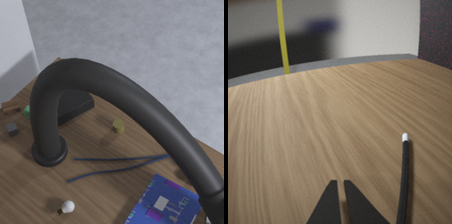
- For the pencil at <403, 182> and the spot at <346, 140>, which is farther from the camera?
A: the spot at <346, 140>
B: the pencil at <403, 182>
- A
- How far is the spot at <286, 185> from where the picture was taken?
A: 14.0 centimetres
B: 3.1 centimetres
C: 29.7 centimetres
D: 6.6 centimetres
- A
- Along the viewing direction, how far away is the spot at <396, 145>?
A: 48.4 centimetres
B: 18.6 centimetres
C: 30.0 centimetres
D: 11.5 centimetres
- B
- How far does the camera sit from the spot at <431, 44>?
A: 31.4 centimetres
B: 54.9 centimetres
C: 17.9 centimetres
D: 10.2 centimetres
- B
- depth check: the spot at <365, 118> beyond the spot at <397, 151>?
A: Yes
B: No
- A
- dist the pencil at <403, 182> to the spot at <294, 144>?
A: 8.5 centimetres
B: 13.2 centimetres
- B
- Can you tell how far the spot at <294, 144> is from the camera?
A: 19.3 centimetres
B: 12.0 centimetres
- A
